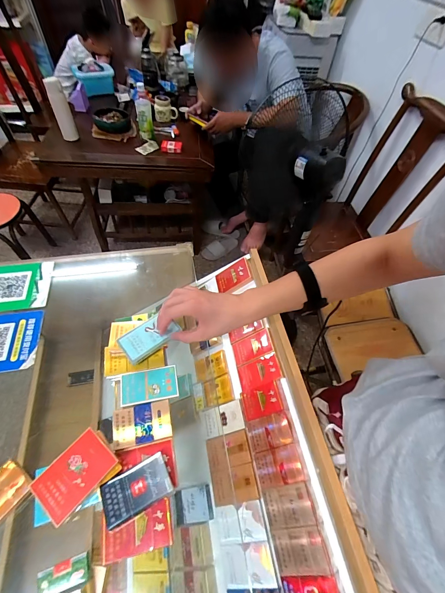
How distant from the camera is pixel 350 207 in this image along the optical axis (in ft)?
4.858

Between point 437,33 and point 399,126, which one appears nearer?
point 437,33

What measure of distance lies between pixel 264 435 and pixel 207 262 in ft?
4.458

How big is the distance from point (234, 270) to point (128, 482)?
19.08 inches

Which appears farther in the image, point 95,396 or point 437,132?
point 437,132

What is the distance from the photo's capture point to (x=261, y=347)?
59.3 cm

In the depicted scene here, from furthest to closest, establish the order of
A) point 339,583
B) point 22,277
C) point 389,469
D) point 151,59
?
1. point 151,59
2. point 22,277
3. point 339,583
4. point 389,469

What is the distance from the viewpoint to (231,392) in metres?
0.579

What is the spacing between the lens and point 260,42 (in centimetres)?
119.8

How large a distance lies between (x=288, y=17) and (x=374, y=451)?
1928 mm

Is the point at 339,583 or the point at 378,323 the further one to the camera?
the point at 378,323

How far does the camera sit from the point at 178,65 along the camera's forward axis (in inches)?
62.48

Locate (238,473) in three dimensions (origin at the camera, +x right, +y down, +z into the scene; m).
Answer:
(0.031, 0.332, 0.510)

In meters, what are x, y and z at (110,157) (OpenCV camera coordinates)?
(-0.475, -0.586, 1.148)

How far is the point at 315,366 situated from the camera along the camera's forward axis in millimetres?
1434

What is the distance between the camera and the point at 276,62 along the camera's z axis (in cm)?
110.5

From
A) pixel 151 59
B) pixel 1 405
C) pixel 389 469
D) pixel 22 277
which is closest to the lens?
pixel 389 469

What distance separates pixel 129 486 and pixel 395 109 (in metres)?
1.536

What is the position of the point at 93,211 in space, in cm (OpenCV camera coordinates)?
(-71.3, -47.0, 150.8)

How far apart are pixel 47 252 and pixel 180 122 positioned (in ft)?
3.739

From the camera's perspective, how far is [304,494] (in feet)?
1.466

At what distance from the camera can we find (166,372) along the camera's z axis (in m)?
0.462

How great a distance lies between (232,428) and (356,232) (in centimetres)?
123.7
